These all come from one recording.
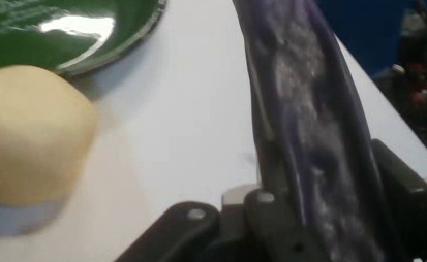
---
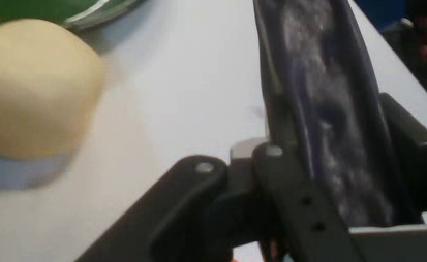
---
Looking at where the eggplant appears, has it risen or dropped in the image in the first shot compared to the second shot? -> dropped
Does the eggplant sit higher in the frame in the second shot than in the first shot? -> yes
